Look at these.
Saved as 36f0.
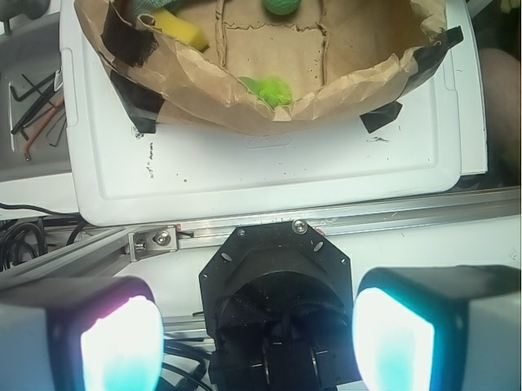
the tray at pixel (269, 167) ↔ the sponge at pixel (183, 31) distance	0.157m
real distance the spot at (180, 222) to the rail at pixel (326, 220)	0.149m
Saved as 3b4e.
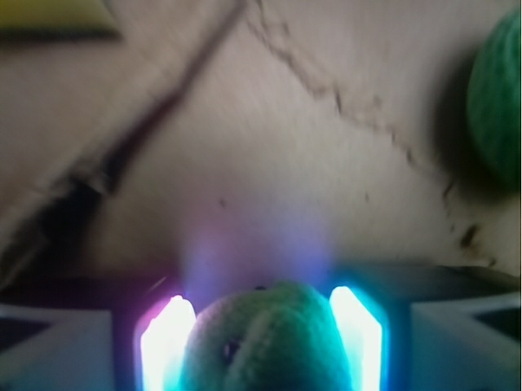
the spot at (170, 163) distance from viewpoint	0.062m
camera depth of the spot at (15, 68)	0.059m
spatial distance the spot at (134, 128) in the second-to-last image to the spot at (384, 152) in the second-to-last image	0.263m
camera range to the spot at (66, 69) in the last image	0.059m
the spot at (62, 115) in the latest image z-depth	0.060m
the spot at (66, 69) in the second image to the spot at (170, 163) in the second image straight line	0.033m
